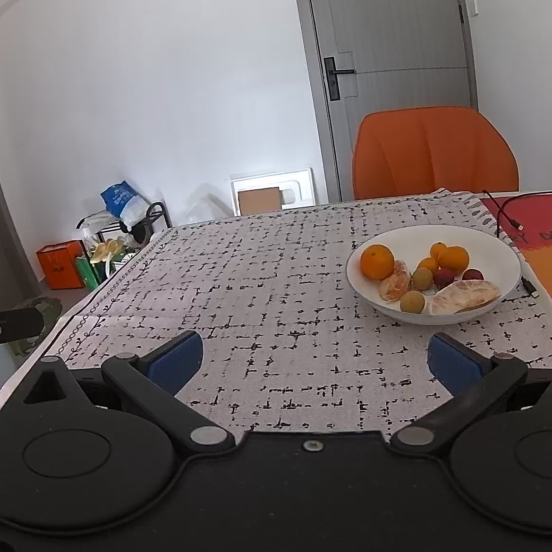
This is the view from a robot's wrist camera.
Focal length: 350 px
Which thirds line could the red fruit at pixel (443, 277) reach without crossing the centre of the frame: left or right?
Right
With the gripper at the image centre, which of its sides is less likely to bump the red fruit at pixel (443, 277), left or right?
Left
